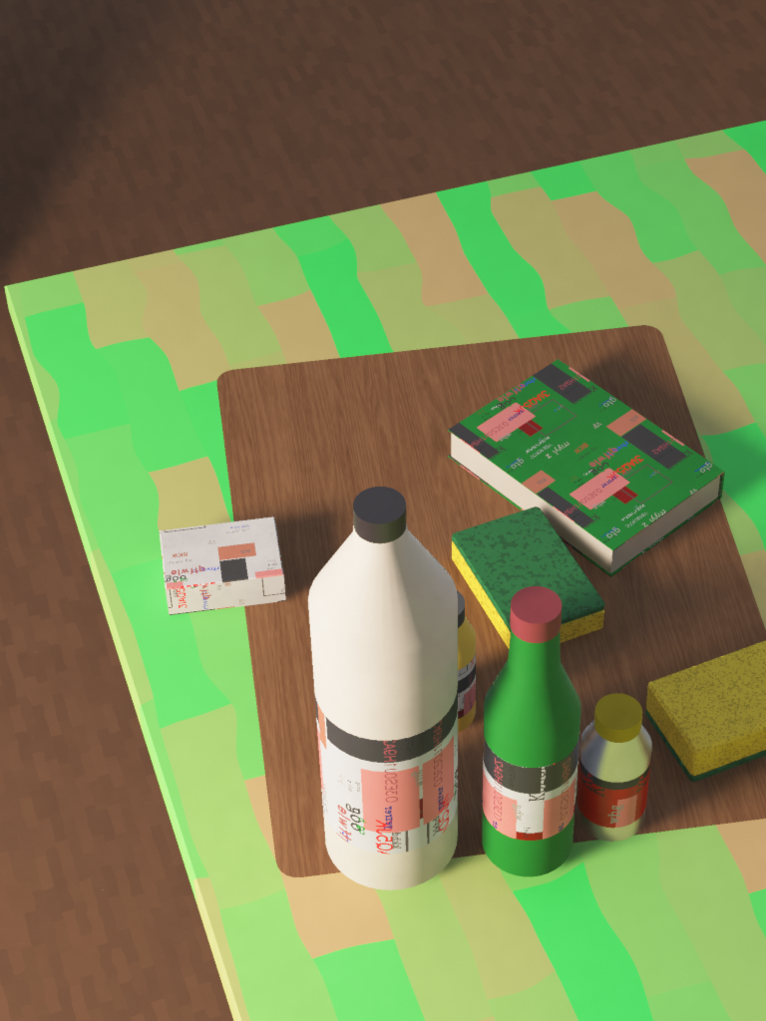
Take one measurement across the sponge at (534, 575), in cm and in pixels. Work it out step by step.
Physical span ≈ 7.7 cm
Edge pixels: (484, 608), (571, 553)
Span in pixels = √((571 − 484)² + (608 − 553)²) = 103 px
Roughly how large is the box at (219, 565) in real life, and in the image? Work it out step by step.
Physical span ≈ 8.5 cm
Edge pixels: (164, 573), (280, 558)
Span in pixels = √((280 − 164)² + (573 − 558)²) = 117 px
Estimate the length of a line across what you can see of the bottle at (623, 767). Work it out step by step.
Physical span ≈ 4.5 cm
Edge pixels: (579, 764), (648, 770)
Span in pixels = √((648 − 579)² + (770 − 764)²) = 69 px
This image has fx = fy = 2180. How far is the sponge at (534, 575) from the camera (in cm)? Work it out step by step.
Depth = focal length × physical span / span in pixels = 2180 × 7.7 / 103 = 163.0 cm
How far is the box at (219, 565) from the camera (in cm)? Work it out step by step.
Depth = focal length × physical span / span in pixels = 2180 × 8.5 / 117 = 158.4 cm
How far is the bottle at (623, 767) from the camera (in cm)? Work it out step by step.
Depth = focal length × physical span / span in pixels = 2180 × 4.5 / 69 = 142.2 cm
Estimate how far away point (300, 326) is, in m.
1.82
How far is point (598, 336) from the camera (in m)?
1.80
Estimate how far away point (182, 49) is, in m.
3.77
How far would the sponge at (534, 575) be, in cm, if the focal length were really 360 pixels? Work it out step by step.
Depth = focal length × physical span / span in pixels = 360 × 7.7 / 103 = 26.9 cm
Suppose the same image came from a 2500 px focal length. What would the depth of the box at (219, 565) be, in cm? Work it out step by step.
Depth = focal length × physical span / span in pixels = 2500 × 8.5 / 117 = 181.6 cm
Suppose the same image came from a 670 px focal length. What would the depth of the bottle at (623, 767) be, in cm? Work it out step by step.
Depth = focal length × physical span / span in pixels = 670 × 4.5 / 69 = 43.7 cm
